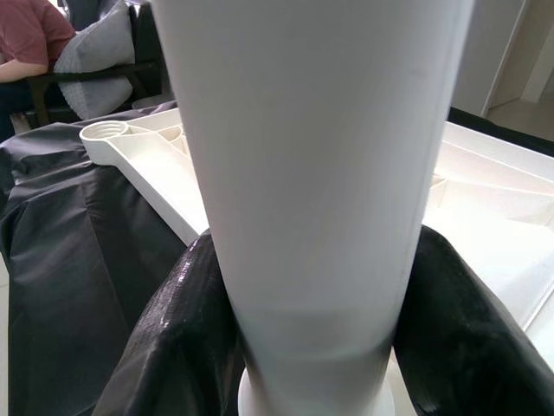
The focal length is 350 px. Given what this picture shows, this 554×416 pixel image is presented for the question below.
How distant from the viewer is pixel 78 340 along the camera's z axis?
19.1 cm

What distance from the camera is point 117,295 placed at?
220mm

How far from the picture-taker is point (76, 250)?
25.2cm

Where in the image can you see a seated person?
(25, 40)

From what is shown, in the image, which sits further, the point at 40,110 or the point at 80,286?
the point at 40,110

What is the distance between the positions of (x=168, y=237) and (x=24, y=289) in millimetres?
95

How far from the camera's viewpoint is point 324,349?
0.204 ft

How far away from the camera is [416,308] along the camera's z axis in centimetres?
6.3

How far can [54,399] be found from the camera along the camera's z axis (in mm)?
164

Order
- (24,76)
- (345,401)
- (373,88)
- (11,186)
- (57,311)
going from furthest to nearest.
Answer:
1. (24,76)
2. (11,186)
3. (57,311)
4. (345,401)
5. (373,88)

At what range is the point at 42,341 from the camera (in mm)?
189

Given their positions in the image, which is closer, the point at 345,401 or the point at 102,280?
the point at 345,401

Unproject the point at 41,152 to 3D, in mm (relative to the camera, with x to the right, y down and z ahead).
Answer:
(-232, -50, 343)

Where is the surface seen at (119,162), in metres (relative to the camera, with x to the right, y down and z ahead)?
(-0.142, -0.037, 0.315)

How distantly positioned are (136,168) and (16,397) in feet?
0.575

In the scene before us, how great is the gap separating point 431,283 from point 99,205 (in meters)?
0.284

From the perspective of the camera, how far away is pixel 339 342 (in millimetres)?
61
